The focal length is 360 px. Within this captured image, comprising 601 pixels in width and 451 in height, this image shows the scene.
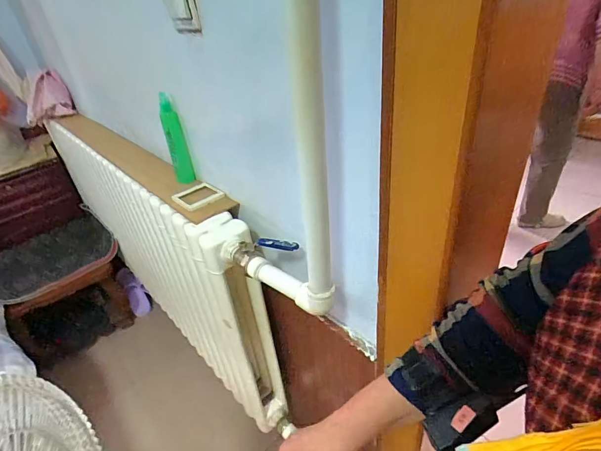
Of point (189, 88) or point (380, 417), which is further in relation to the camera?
point (189, 88)

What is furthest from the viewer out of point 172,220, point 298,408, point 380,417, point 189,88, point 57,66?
point 57,66

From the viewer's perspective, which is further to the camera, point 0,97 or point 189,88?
point 0,97

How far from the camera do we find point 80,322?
151.9 centimetres

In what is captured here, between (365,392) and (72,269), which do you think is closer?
(365,392)

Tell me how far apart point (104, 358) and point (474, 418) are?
1559 millimetres

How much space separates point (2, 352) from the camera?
42.08 inches

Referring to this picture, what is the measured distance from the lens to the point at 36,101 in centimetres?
132.1

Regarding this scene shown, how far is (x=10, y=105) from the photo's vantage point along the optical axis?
144.9cm

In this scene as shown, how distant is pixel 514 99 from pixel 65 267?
170.3cm

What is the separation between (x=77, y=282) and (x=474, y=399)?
5.161ft

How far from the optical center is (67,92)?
4.392ft

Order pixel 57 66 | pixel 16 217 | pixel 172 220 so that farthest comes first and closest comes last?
1. pixel 16 217
2. pixel 57 66
3. pixel 172 220

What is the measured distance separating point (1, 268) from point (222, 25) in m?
1.586

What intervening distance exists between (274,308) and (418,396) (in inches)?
20.69

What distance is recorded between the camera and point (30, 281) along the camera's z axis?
1.504 meters

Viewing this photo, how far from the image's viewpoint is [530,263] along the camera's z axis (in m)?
0.351

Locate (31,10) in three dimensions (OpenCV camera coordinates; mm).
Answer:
(-882, -705, 1193)

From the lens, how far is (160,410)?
52.62 inches

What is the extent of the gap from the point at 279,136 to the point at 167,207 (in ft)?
1.116

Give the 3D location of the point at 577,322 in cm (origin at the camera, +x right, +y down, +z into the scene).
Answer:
(18.5, 6.5, 24.3)

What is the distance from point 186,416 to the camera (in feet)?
4.416

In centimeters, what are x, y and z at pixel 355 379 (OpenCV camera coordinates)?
(15.0, 41.8, 99.0)
